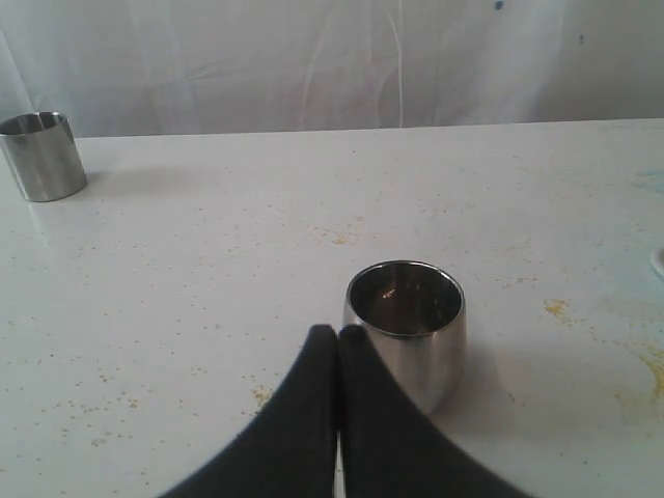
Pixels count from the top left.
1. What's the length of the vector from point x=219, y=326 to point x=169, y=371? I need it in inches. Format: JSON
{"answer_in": 1.9}
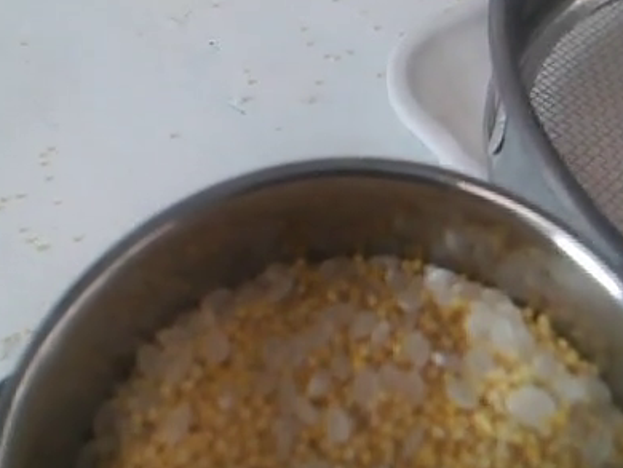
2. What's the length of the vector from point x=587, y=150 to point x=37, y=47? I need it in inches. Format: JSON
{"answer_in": 7.1}
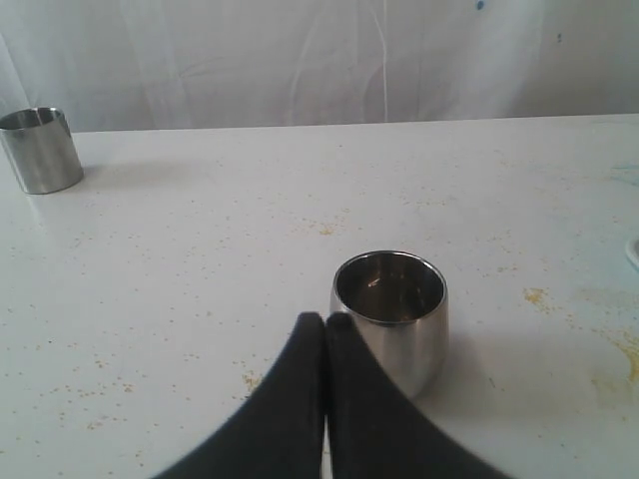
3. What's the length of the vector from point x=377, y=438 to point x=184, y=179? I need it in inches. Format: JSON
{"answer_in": 21.7}
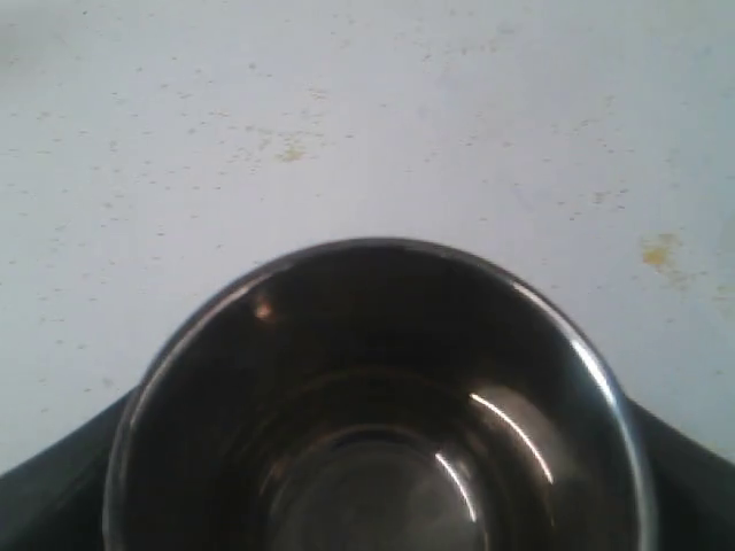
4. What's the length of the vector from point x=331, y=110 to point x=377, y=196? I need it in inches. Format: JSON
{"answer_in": 2.6}
